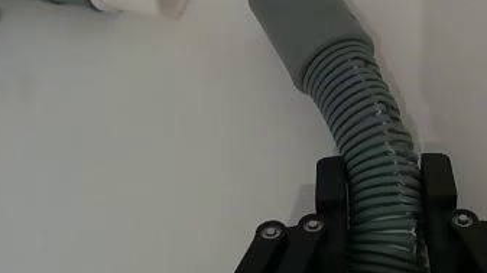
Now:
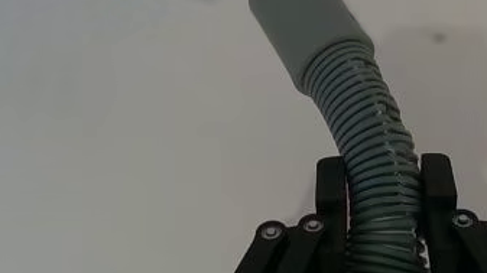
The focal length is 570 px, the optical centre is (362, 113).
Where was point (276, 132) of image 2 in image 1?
[240, 108]
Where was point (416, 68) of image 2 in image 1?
[411, 11]
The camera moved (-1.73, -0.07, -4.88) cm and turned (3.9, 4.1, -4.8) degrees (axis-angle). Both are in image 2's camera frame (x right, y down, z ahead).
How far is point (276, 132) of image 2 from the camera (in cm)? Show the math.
Same point in image 1: (240, 108)
Lens distortion: small
Corrected for the turn = (240, 108) rotated by (-3.9, -4.1, 4.8) degrees = (196, 135)
Parallax in x = 196 - 276 = -80 px
Pixels from centre = 196 - 362 = -166 px
Depth = (focal length × move right - pixels from centre × move ahead) / parallax = (570 × (-1.73) - (-166) × (-4.88)) / (-80) = (-986.1 - 810.08) / (-80) = -1796.18 / (-80) = 22.5 cm
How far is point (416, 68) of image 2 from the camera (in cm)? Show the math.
Same point in image 1: (411, 11)
Lens distortion: small
Corrected for the turn = (411, 11) rotated by (-3.9, -4.1, 4.8) degrees = (376, 54)
Parallax in x = 376 - 416 = -40 px
Pixels from centre = 376 - 362 = 14 px
Depth = (focal length × move right - pixels from centre × move ahead) / parallax = (570 × (-1.73) - 14 × (-4.88)) / (-40) = (-986.1 - (-68.32)) / (-40) = -917.78 / (-40) = 22.9 cm
